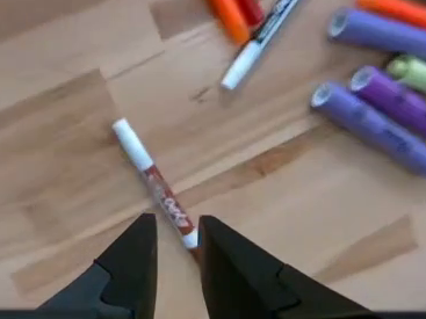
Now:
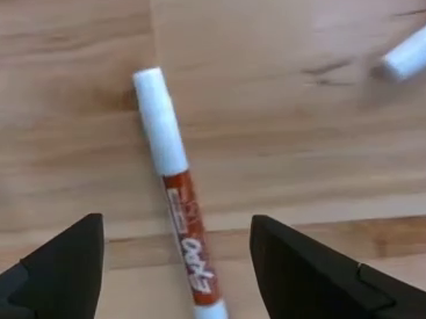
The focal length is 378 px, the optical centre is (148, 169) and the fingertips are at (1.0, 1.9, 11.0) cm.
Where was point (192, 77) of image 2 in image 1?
[140, 117]
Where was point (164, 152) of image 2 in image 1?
[139, 159]
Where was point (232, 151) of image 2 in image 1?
[172, 146]
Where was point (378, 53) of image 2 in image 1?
[219, 81]
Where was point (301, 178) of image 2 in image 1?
[209, 149]
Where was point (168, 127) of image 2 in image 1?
[137, 145]
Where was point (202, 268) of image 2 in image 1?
[179, 212]
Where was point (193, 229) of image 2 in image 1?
[167, 194]
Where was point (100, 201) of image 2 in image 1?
[113, 200]
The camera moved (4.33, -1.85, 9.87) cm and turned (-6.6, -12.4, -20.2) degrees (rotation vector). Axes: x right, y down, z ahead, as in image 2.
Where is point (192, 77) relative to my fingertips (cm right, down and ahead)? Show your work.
Match in image 1: (140, 117)
Lens distortion: small
Corrected for the turn = (140, 117) rotated by (6.6, 12.4, 20.2) degrees = (249, 86)
Disparity in x = 249 − 192 = 57 px
Pixels from centre = 249 − 148 = 101 px
Depth = (focal length × move right − pixels from centre × move ahead) ÷ disparity = (378 × 4.33 − 101 × 9.87) ÷ 57 = (1636.74 − 996.87) ÷ 57 = 639.87 ÷ 57 = 11.2 cm
Right of the camera = (x − centre x) × depth ÷ focal length = (192 − 148) × 11.2 ÷ 378 = 1.3 cm
Down from the camera = (y − centre y) × depth ÷ focal length = (77 − 169) × 11.2 ÷ 378 = -2.7 cm
From the fingertips = (right, down, depth) − fingertips = (1.3, -2.7, 11.2) − (1.0, 1.9, 11.0) = (0.3, -4.6, 0.2) cm
Between the fingers? no
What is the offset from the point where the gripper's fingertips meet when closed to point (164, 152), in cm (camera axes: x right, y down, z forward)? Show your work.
Match in image 1: (139, 159)
Lens distortion: small
Corrected for the turn = (139, 159) rotated by (6.6, 12.4, 20.2) degrees = (232, 127)
Disparity in x = 232 − 164 = 68 px
Pixels from centre = 232 − 148 = 84 px
Depth = (focal length × move right − pixels from centre × move ahead) ÷ disparity = (378 × 4.33 − 84 × 9.87) ÷ 68 = (1636.74 − 829.08) ÷ 68 = 807.66 ÷ 68 = 11.9 cm
Right of the camera = (x − centre x) × depth ÷ focal length = (164 − 148) × 11.9 ÷ 378 = 0.5 cm
Down from the camera = (y − centre y) × depth ÷ focal length = (152 − 169) × 11.9 ÷ 378 = -0.5 cm
From the fingertips = (right, down, depth) − fingertips = (0.5, -0.5, 11.9) − (1.0, 1.9, 11.0) = (-0.5, -2.4, 0.9) cm
Between the fingers? no
